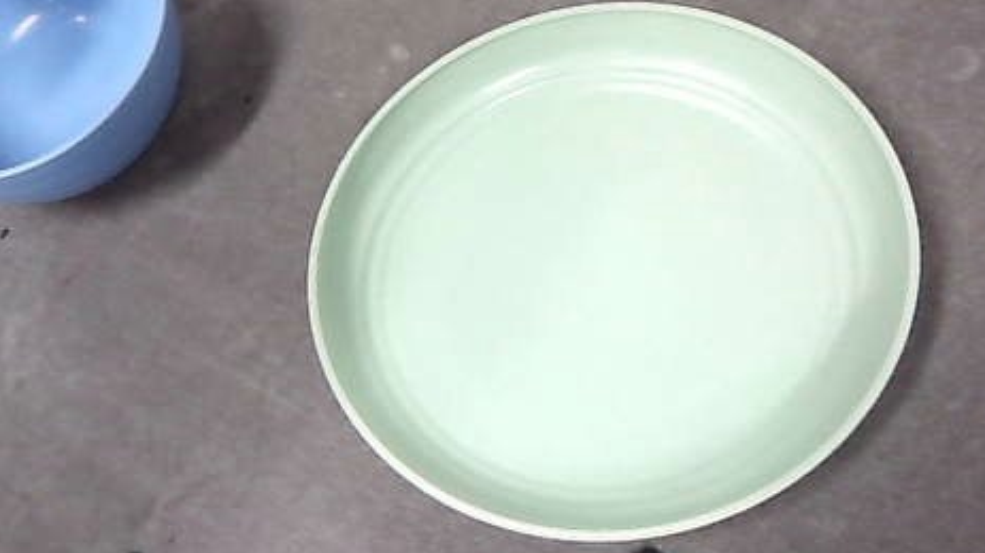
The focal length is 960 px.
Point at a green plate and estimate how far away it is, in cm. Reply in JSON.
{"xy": [615, 249], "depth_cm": 35.0}
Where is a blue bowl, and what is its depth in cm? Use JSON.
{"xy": [24, 98], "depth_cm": 44.8}
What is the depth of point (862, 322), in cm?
30.9
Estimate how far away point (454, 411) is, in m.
0.341
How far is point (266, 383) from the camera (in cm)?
36.9
